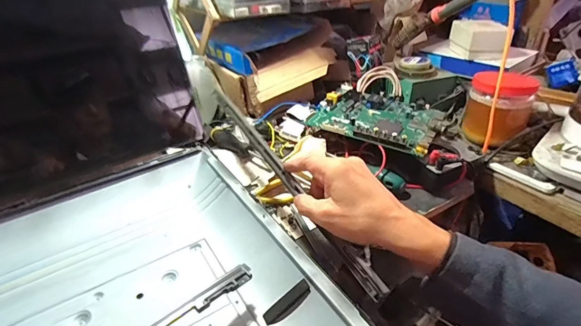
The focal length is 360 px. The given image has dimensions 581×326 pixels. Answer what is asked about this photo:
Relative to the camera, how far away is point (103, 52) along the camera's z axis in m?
1.844

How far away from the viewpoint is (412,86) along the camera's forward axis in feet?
2.176

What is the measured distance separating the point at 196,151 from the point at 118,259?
20.3cm

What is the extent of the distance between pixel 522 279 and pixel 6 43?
191.8cm

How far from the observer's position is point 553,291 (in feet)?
1.035

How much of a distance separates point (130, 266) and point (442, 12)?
23.42 inches

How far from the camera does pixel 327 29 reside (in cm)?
73.5

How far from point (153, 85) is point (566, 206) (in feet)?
6.561

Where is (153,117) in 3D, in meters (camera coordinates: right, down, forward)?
(-0.779, -0.260, 2.041)

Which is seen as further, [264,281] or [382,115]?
[382,115]

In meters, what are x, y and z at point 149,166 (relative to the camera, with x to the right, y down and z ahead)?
(-0.214, 0.005, 0.541)

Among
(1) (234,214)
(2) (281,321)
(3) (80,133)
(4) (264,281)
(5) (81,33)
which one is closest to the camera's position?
(2) (281,321)

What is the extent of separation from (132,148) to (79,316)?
1.798m

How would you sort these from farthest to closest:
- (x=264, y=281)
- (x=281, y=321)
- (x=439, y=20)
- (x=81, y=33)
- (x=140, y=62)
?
(x=140, y=62) → (x=81, y=33) → (x=439, y=20) → (x=264, y=281) → (x=281, y=321)

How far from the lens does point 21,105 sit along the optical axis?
5.034 ft

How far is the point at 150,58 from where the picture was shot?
200.8cm

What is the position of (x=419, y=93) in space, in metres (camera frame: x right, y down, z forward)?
(0.247, -0.134, 0.686)

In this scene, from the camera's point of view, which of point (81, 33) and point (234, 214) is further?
point (81, 33)

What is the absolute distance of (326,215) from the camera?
0.357 metres

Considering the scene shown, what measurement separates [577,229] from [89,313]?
594mm

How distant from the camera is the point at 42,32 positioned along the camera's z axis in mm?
1616

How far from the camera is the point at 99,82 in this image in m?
1.863

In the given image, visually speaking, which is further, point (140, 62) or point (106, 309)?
point (140, 62)
